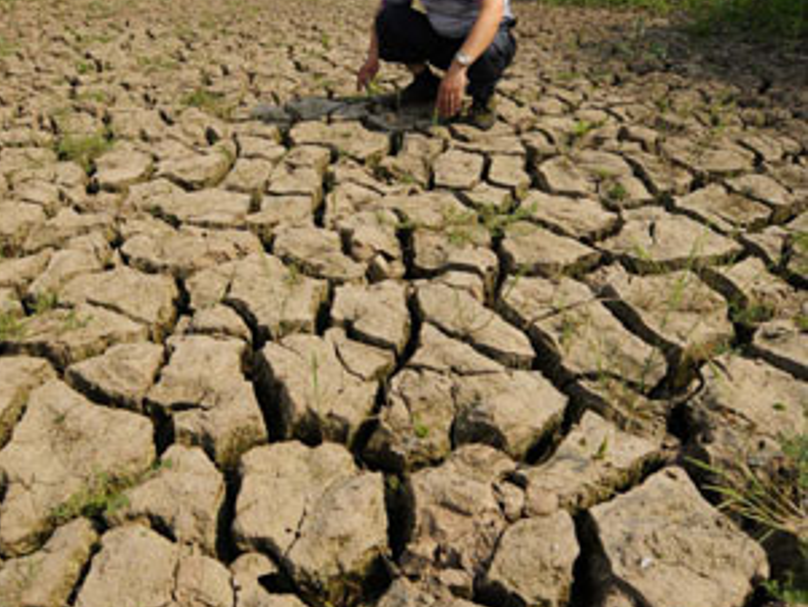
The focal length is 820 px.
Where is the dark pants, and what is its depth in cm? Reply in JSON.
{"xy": [438, 49], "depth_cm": 329.5}
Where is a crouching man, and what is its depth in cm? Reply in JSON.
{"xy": [446, 4], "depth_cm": 317.9}
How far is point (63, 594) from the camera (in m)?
1.564
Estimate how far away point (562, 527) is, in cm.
162.2
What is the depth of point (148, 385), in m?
1.953
